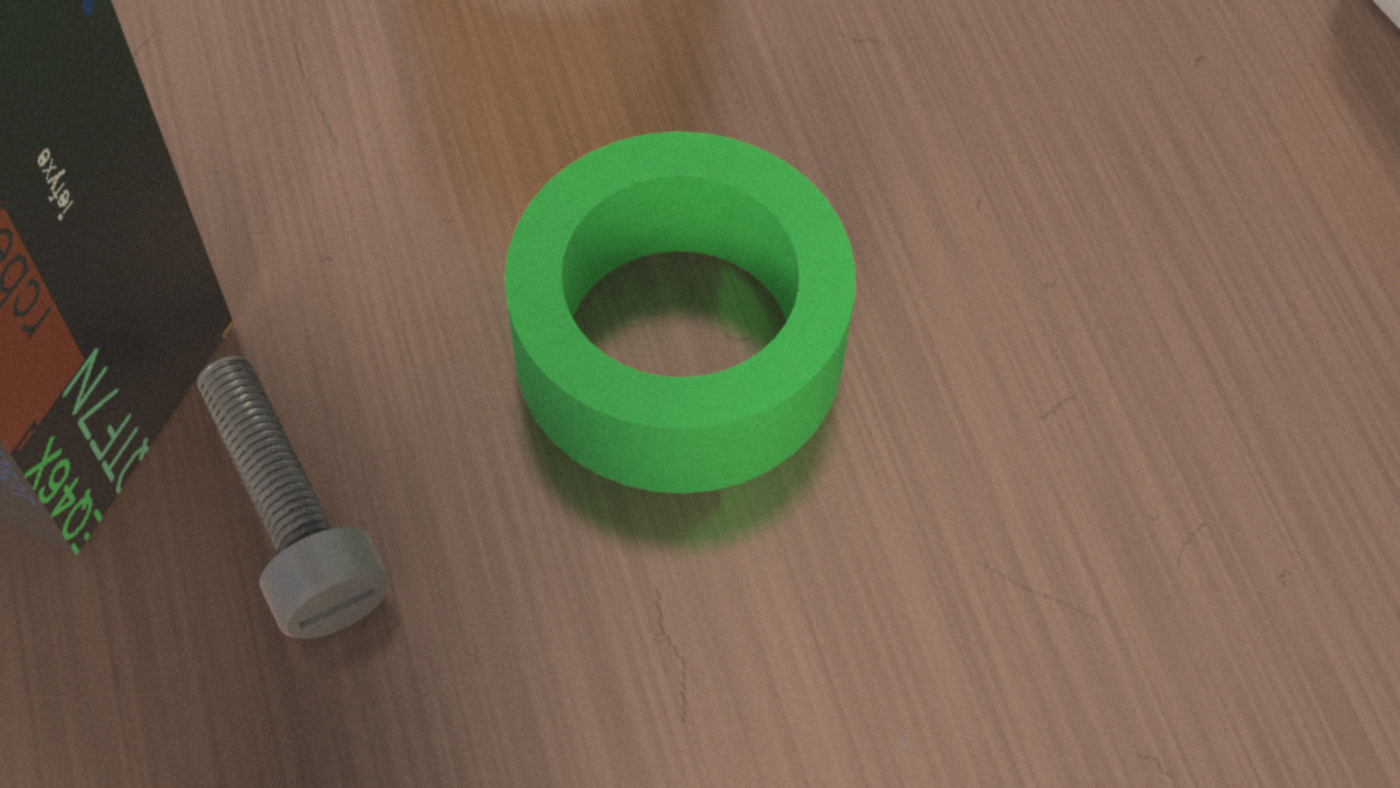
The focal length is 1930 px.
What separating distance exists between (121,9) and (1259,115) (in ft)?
0.585

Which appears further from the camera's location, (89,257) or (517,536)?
(517,536)

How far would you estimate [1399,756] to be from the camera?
24.8 centimetres

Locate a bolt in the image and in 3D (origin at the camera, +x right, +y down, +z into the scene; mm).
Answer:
(312, 554), at (-49, 20, 243)

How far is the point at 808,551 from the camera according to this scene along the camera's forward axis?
0.261 m

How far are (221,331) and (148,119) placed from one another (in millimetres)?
48

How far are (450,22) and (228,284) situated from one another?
0.057 m

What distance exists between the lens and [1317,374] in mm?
276

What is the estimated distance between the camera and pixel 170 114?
0.965 feet

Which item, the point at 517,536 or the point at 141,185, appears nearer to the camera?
the point at 141,185

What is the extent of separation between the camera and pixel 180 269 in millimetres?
254

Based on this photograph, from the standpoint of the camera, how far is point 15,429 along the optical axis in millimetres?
231

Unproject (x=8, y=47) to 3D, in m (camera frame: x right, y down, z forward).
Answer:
(-0.072, -0.036, 0.200)

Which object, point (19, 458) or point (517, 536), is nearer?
point (19, 458)

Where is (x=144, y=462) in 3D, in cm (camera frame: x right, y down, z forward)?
(-7.7, 0.9, 26.6)

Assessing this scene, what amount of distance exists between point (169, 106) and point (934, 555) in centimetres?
13.5

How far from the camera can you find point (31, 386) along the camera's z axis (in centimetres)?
23.0

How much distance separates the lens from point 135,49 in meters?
0.300
